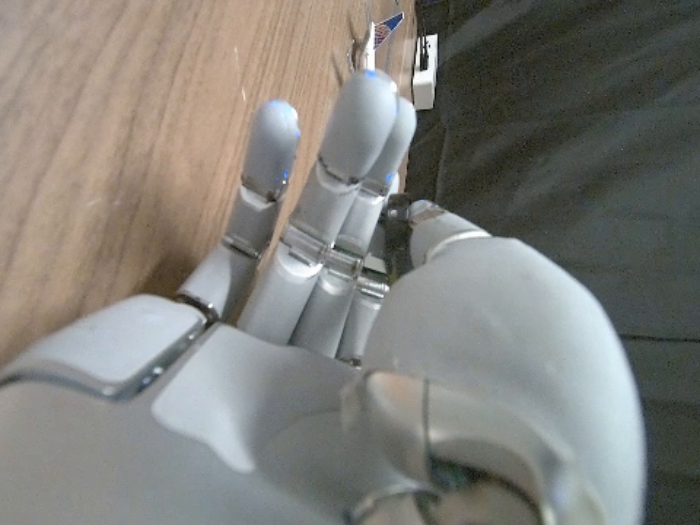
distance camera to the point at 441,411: 5.2 centimeters
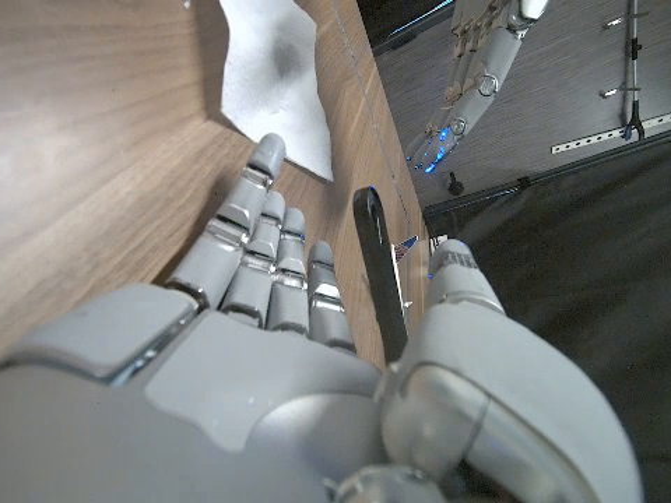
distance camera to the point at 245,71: 17.2 centimeters
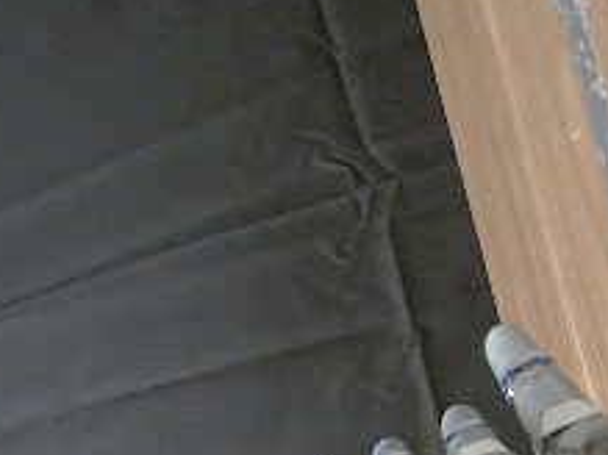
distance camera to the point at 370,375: 47.5 centimeters
